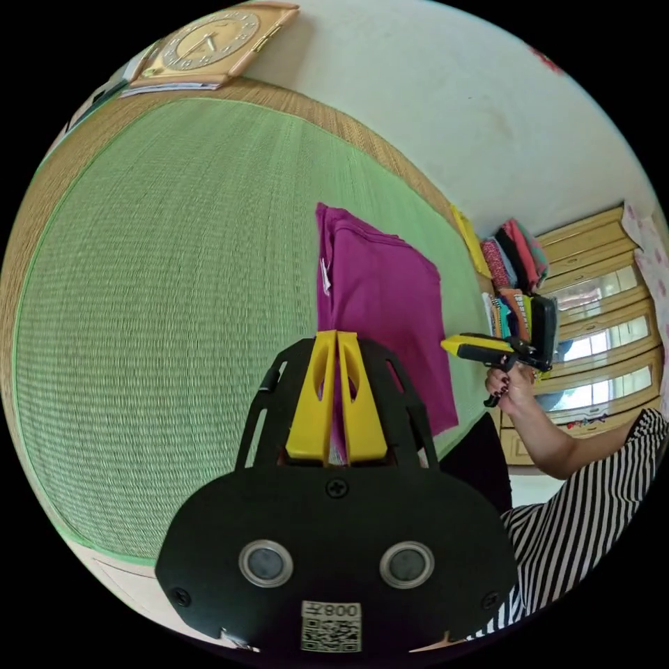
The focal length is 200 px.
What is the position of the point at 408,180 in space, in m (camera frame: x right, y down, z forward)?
(0.255, -0.577, 0.530)

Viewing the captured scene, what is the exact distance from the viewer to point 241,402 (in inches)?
6.04

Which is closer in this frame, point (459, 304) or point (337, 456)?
point (337, 456)

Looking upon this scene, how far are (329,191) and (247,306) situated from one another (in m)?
0.252

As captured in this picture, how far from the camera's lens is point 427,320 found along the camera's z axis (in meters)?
0.322

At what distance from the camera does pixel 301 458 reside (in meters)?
0.061

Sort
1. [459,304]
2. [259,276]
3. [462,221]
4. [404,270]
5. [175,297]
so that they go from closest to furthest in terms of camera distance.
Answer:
[175,297]
[259,276]
[404,270]
[459,304]
[462,221]

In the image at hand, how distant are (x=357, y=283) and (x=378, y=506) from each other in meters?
0.249

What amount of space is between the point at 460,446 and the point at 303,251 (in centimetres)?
49.5

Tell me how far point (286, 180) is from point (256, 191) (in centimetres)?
6.4

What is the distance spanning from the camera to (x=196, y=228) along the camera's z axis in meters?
0.150

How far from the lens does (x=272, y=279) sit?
19.5cm

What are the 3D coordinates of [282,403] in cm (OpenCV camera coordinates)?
(-2.3, 2.5, 7.8)

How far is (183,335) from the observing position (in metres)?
0.135

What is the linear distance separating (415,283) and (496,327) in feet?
2.242

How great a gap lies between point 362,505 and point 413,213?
61.1 cm

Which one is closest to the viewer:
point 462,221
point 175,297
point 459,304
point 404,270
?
point 175,297

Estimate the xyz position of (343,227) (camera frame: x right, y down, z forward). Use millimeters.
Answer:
(8, -158, 244)

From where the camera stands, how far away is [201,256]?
0.152 metres

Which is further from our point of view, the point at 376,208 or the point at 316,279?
the point at 376,208

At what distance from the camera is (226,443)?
13.6 cm

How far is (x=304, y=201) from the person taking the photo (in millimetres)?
240
